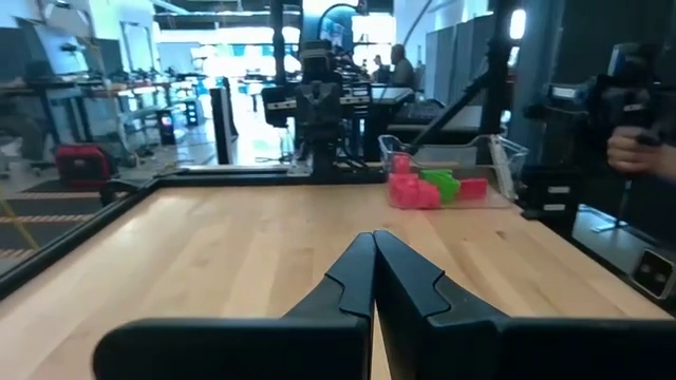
Relative to the camera, the point at (444,115) sits at a depth of seventy-four centimetres.
Relative to the camera, the point at (395,223) sits at a depth of fifty-seven centimetres.
Relative to the camera, the point at (540,248) sits at a depth of forty-eight centimetres.
Relative to the camera, the point at (523,293) sits at a depth of thirty-nine centimetres.
Relative to the camera, the point at (89,86) sits at a depth of three hundred eighty-nine centimetres.
